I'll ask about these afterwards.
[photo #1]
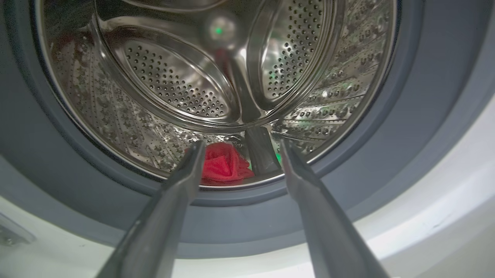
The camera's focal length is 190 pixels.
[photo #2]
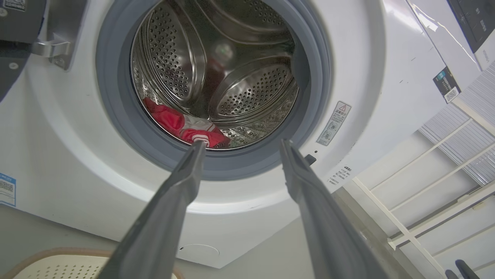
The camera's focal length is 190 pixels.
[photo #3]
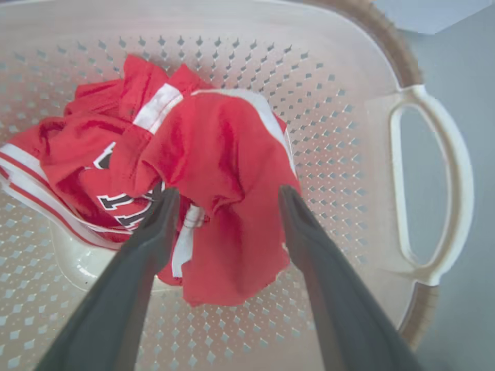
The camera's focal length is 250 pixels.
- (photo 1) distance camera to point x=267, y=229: 209 millimeters
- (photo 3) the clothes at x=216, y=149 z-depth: 155 millimeters
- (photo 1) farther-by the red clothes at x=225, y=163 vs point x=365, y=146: 81 millimeters
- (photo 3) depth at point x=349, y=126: 209 millimeters
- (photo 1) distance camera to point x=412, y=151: 161 millimeters
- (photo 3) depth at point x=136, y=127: 165 millimeters
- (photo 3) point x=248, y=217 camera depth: 144 millimeters
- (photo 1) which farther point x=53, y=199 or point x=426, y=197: Point x=426, y=197
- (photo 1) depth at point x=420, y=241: 205 millimeters
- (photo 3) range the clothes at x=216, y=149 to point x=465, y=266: 394 millimeters
